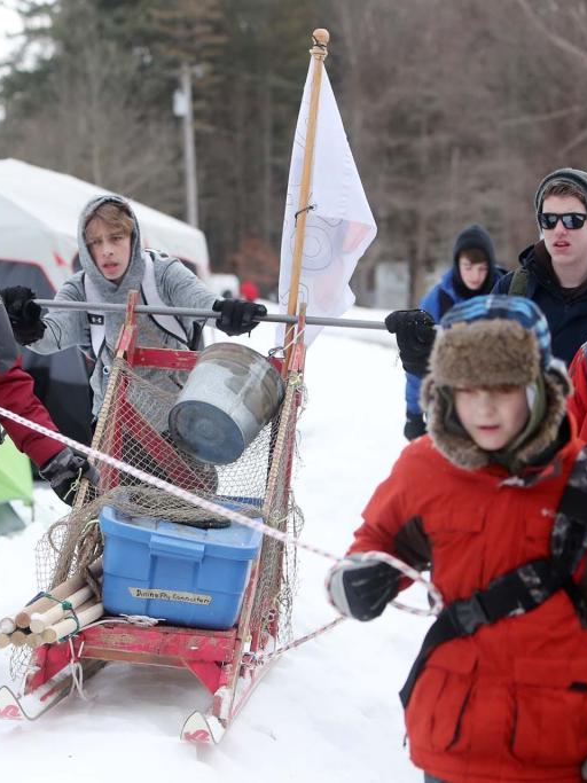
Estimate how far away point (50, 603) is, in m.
4.086
